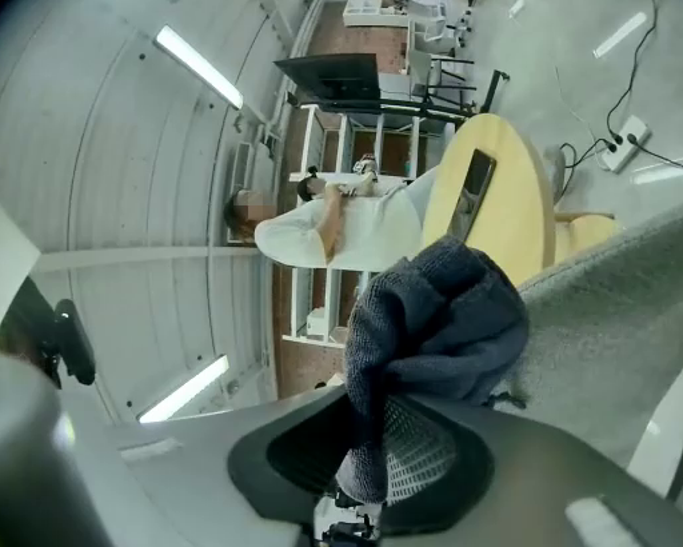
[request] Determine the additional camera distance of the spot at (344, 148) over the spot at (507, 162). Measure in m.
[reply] 2.02 metres
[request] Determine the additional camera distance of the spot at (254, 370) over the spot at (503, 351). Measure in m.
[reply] 2.97 metres
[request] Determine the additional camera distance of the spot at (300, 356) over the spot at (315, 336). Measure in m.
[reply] 0.71 metres
